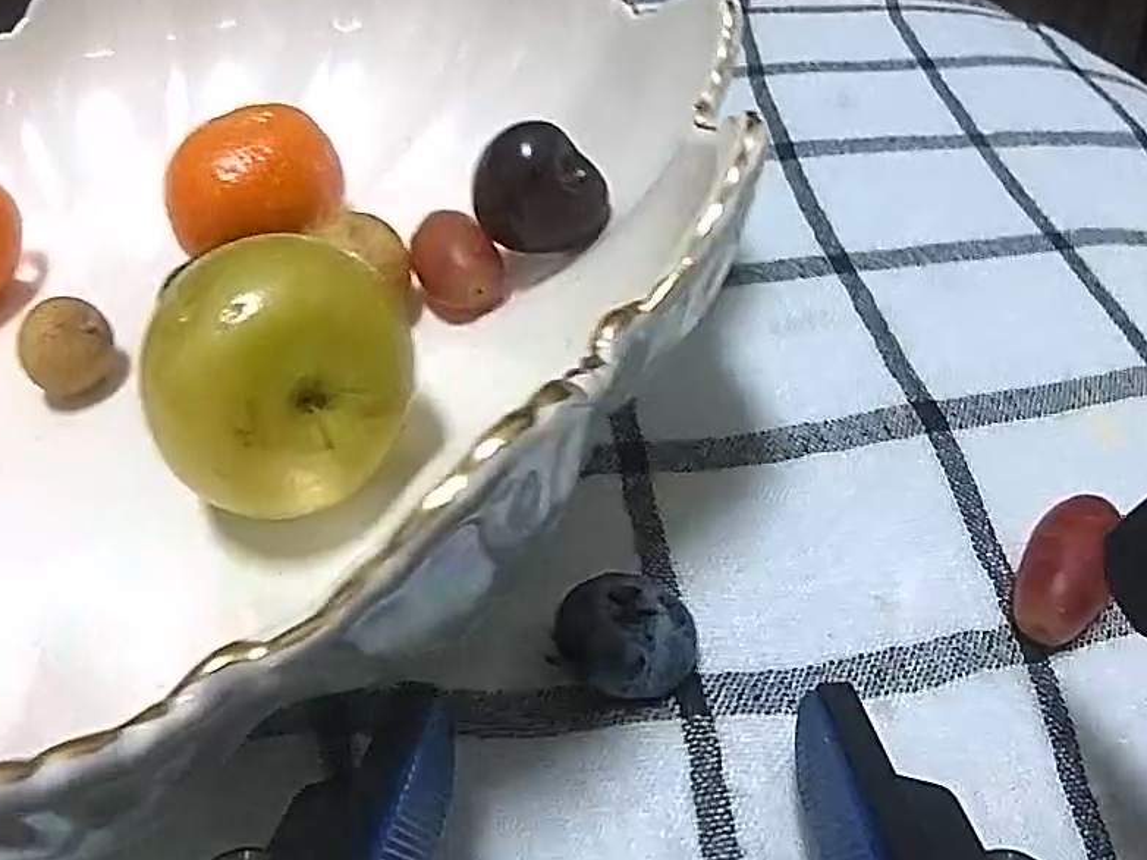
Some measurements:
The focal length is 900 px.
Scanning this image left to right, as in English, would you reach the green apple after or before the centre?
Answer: before
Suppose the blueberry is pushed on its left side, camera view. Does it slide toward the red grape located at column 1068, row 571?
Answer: yes
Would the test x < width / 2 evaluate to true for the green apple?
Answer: yes
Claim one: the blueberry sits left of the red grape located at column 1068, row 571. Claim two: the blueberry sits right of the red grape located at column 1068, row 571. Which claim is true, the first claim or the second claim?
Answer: the first claim
